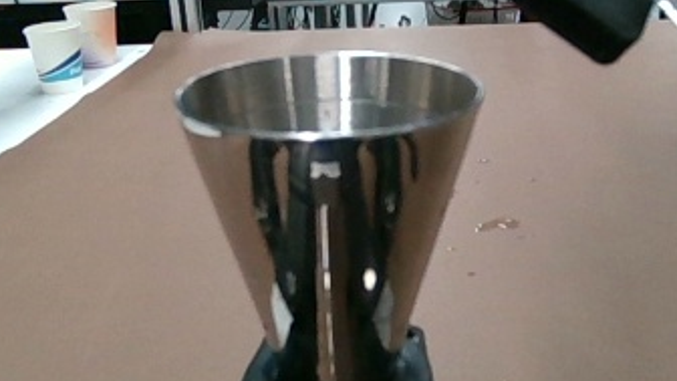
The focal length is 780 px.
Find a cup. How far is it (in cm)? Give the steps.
Pixel: (53, 39)
Edge pixels: (33, 59), (81, 55)
Apparent span = sqrt((81 - 33)^2 + (59 - 55)^2) = 48 px
True span: about 5.8 cm
Distance = focal length * true span / apparent span = 780 * 5.8 / 48 = 94.2 cm
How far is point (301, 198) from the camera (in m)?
0.112
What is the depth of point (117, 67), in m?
1.129
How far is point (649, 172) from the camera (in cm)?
65.4
